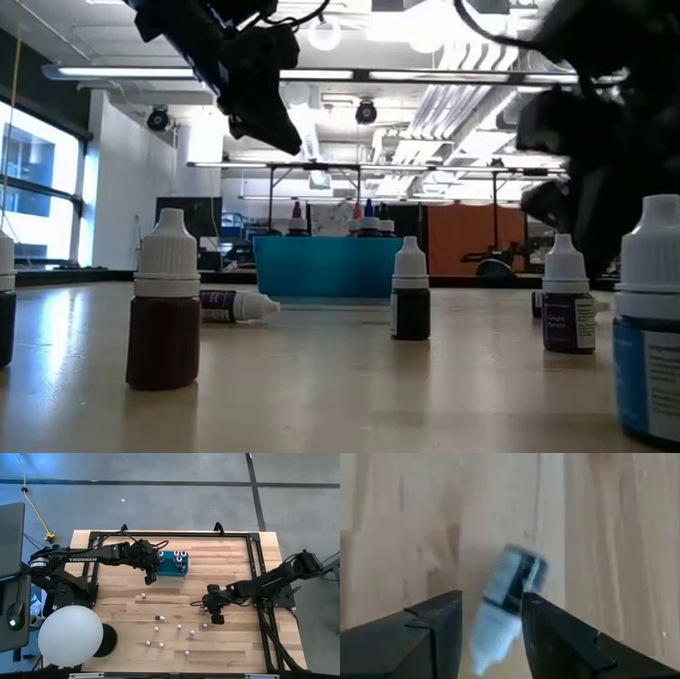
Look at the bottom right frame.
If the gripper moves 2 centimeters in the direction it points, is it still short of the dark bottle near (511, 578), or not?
no

